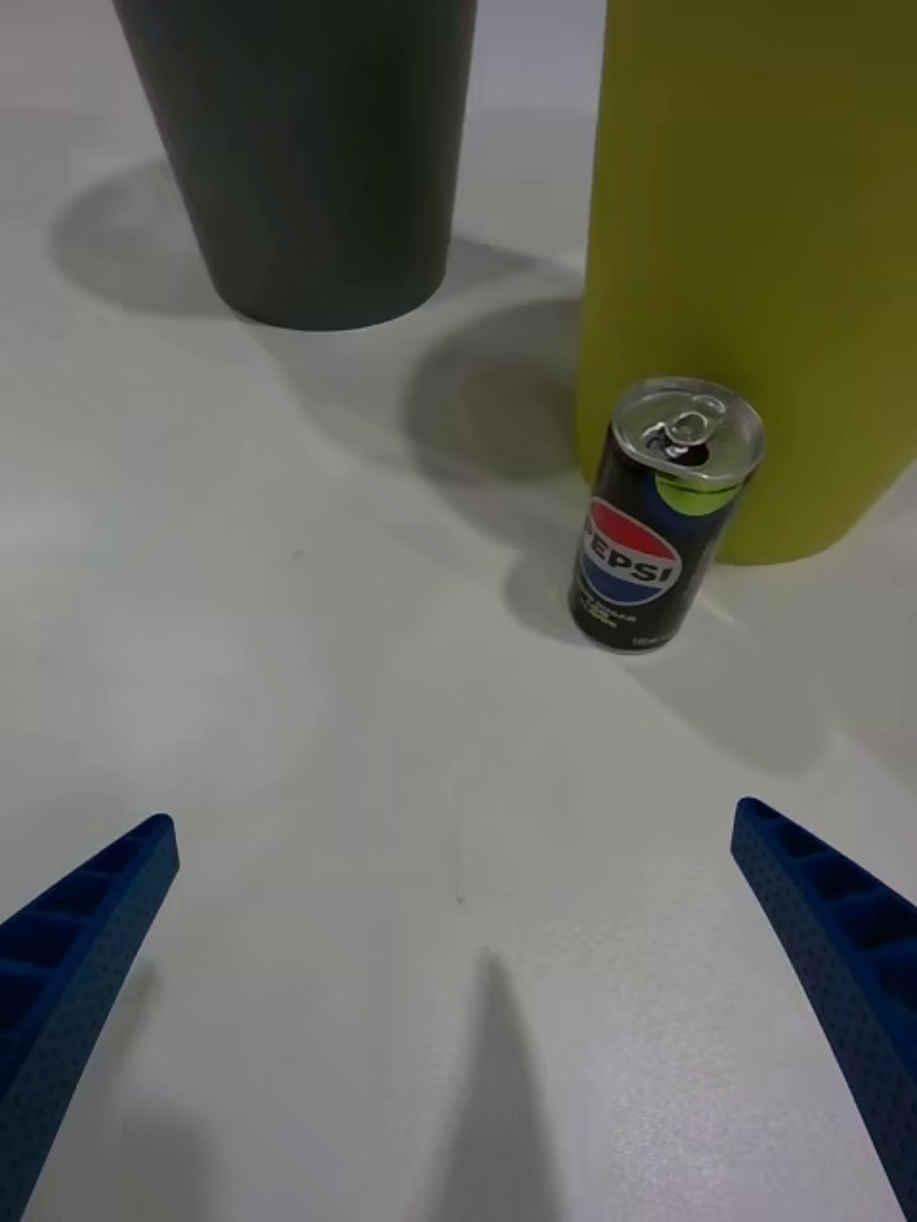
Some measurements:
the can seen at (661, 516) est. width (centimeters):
5
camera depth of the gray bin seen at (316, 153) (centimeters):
36
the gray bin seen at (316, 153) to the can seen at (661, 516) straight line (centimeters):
26
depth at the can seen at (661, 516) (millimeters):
252
